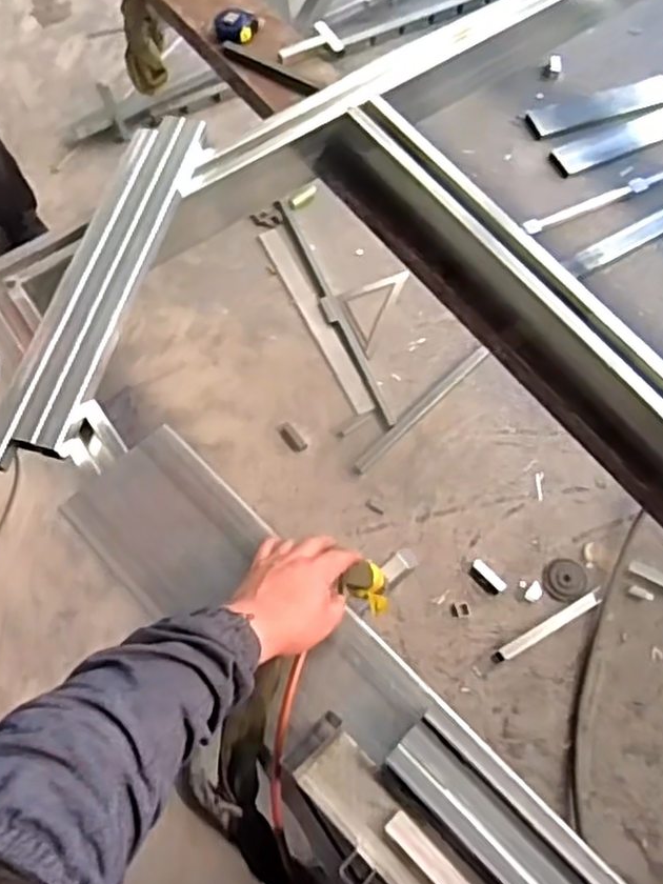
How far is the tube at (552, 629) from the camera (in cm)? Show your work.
Edges: (496, 660), (599, 596)
True size ≈ 25.8 cm
Apparent size = √((599 - 496)² + (660 - 596)²) = 121 px
Focal length ≈ 730 px
Distance from the camera = focal length × true size / apparent size = 730 × 25.8 / 121 = 155.7 cm
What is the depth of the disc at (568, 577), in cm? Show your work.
Edges: (541, 580), (589, 580)
True size ≈ 10.7 cm
Apparent size = 589 - 541 = 48 px
Distance from the camera = focal length × true size / apparent size = 730 × 10.7 / 48 = 162.7 cm
